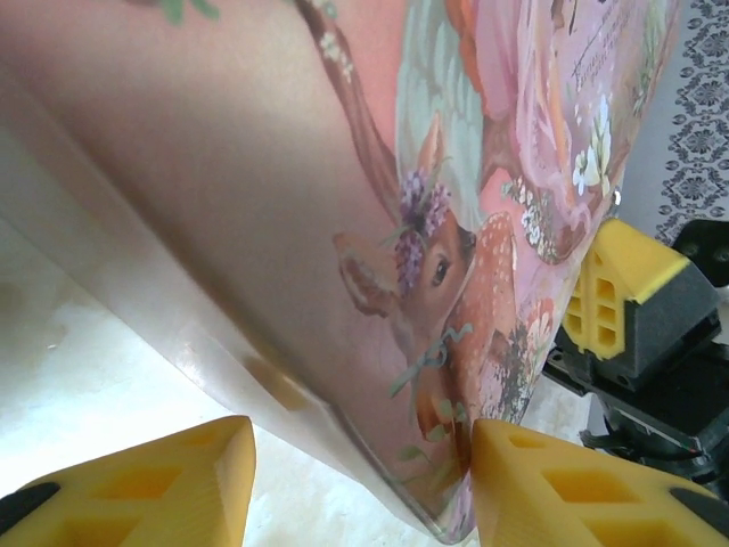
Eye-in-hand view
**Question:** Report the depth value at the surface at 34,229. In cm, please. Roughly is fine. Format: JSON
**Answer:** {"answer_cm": 10}

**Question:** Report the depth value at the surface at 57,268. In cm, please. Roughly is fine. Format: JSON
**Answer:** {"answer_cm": 10}

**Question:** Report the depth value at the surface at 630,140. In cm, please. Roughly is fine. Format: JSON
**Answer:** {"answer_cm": 16}

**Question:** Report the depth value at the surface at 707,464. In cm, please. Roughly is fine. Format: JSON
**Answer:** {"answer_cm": 22}

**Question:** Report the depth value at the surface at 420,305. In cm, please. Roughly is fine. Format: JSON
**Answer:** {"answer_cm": 7}

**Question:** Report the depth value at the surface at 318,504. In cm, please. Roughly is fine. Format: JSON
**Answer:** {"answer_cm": 19}

